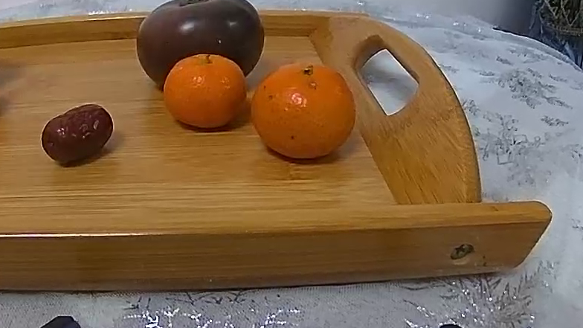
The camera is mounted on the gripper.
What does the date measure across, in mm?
32 mm
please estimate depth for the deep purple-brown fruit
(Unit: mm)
263 mm
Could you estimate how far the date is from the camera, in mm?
217 mm
